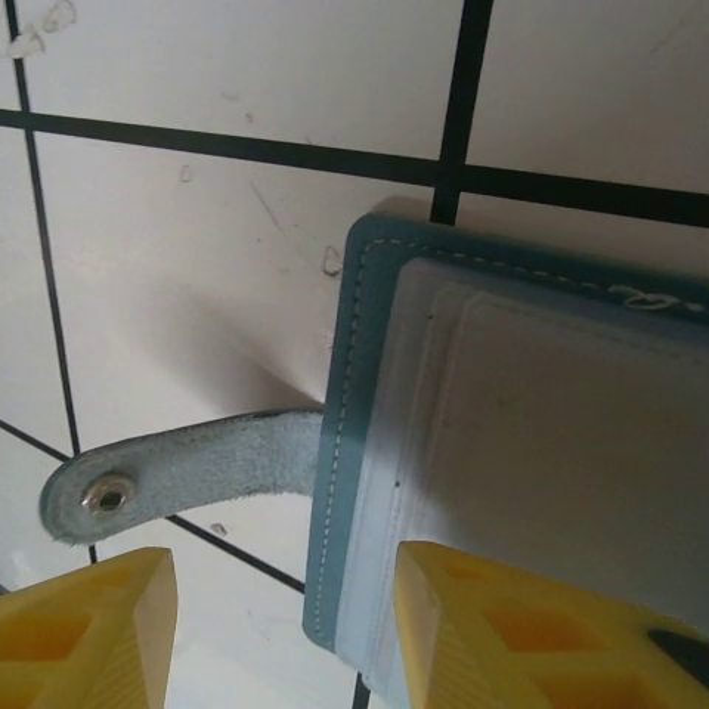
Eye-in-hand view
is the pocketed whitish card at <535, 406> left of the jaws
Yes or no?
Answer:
No.
